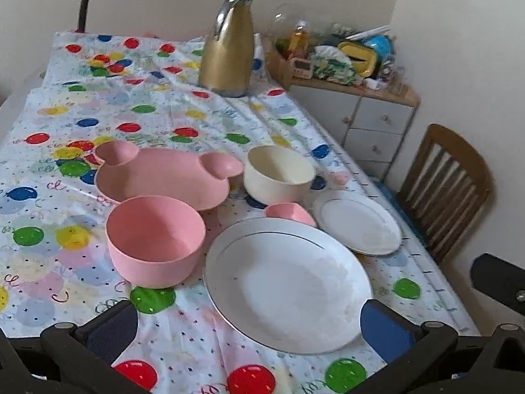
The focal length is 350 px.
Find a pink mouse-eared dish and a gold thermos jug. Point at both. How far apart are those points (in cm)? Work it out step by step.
Pink mouse-eared dish: at (165, 178), depth ≈ 55.3 cm
Gold thermos jug: at (228, 45), depth ≈ 80.9 cm
Difference across the image ≈ 38.5 cm
Depth difference = 80.9 − 55.3 = 25.6 cm
Distance = √(difference across the image² + depth difference²) = √(38.5² + 25.6²) = 46.2 cm
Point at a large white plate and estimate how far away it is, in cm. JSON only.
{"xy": [286, 282], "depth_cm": 44.1}
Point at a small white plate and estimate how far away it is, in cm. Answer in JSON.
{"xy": [356, 222], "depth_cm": 57.2}
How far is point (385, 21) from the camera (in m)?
1.33
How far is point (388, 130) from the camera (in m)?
1.33
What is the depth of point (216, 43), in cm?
80.9
